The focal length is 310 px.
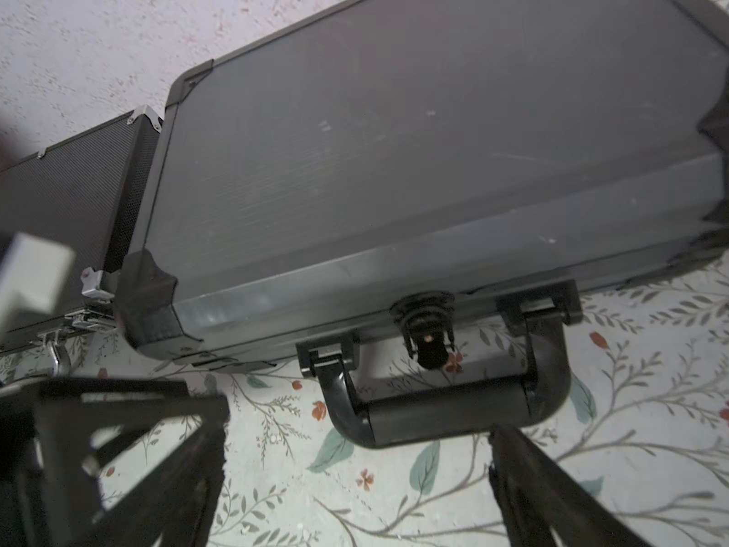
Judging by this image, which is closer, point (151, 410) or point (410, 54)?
point (151, 410)

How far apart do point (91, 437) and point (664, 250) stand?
0.263 meters

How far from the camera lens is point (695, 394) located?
0.167 m

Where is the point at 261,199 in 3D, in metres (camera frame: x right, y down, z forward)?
(-0.057, -0.038, 0.167)

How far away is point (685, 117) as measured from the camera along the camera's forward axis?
4.67 inches

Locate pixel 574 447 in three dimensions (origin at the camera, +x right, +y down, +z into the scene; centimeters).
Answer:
(11.5, 8.9, 17.2)

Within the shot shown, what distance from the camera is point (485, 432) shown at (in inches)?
7.27

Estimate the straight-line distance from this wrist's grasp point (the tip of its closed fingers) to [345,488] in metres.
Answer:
0.124

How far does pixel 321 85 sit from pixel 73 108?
1.540ft

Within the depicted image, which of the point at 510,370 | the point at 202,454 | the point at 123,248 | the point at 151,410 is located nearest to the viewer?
the point at 202,454

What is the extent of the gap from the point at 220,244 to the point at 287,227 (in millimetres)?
39

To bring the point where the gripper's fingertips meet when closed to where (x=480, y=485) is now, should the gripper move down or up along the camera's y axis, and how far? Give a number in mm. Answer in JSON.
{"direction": "down", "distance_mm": 63}

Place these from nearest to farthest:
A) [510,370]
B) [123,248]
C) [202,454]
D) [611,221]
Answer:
1. [202,454]
2. [611,221]
3. [510,370]
4. [123,248]

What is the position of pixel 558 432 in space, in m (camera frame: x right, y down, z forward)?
(0.109, 0.083, 0.176)

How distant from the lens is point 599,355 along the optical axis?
0.606 ft

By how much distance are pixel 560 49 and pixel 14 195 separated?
0.516 meters

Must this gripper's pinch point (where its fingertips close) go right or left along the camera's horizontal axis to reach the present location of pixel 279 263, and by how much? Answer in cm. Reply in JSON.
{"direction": "left", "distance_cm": 3.9}

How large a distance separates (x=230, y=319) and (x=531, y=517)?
134 mm

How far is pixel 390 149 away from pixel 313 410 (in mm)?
168

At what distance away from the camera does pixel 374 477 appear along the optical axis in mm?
191

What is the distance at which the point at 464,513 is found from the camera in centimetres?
17.4

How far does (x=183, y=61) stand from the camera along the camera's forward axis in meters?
0.372

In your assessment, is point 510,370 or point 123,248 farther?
point 123,248

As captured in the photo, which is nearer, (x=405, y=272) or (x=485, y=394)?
(x=405, y=272)

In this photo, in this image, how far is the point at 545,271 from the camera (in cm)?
14.6

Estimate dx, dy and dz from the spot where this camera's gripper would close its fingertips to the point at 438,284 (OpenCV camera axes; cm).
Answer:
(3.5, -4.5, 4.4)

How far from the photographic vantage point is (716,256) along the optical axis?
0.157 metres
